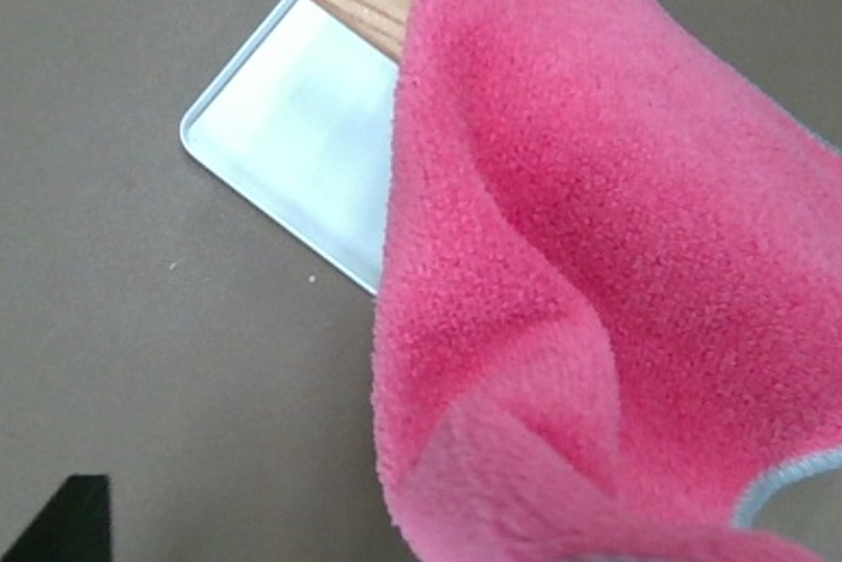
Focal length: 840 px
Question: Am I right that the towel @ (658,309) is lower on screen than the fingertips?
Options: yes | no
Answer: no

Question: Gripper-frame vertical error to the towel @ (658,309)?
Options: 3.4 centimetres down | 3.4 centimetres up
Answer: 3.4 centimetres up

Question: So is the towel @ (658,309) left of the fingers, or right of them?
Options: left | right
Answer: right

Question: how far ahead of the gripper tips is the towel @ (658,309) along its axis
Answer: 2.2 centimetres

